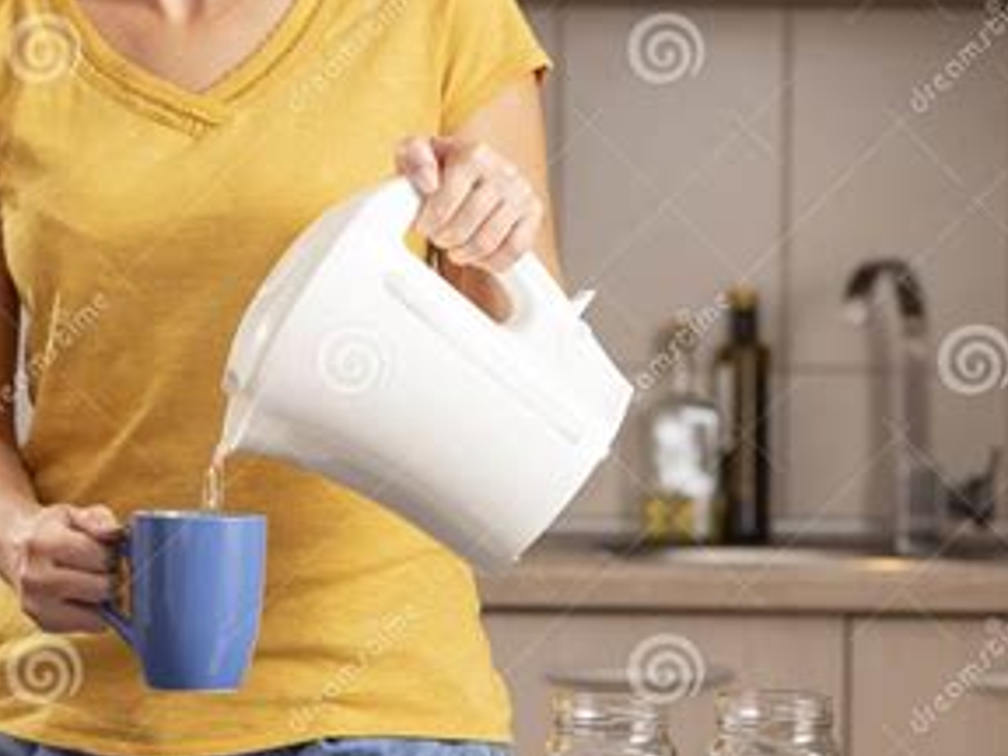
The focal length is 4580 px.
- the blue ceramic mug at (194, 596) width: 0.09 m
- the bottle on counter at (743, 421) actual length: 0.27 m
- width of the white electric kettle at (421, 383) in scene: 0.22 m
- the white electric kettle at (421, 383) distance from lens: 2.63 m
